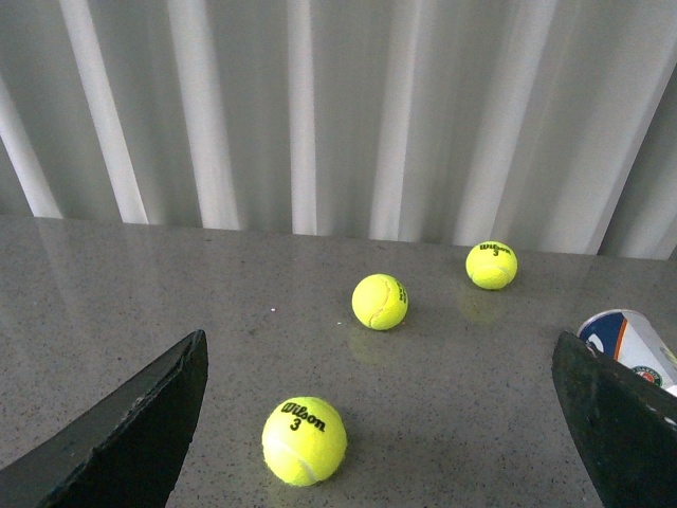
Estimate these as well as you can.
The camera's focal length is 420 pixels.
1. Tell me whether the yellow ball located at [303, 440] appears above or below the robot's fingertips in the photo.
below
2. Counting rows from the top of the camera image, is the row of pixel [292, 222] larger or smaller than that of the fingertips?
smaller
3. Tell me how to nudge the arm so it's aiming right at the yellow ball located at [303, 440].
35 mm left; 210 mm down
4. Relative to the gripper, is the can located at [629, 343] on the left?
no
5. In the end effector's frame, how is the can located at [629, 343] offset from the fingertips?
239 mm right; 169 mm down; 194 mm forward
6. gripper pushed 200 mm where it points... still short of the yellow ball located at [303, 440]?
no
